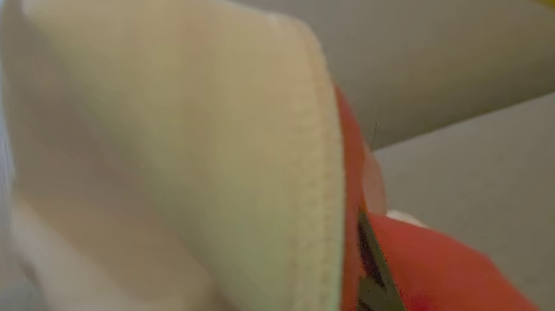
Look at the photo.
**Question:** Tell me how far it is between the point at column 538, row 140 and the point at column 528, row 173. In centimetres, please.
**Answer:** 6.3 cm

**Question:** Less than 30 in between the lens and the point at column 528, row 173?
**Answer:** Yes

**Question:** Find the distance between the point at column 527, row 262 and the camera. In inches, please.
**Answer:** 11.7 in

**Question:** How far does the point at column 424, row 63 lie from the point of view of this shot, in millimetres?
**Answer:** 615 mm

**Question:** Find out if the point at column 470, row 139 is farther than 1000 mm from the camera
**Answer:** No

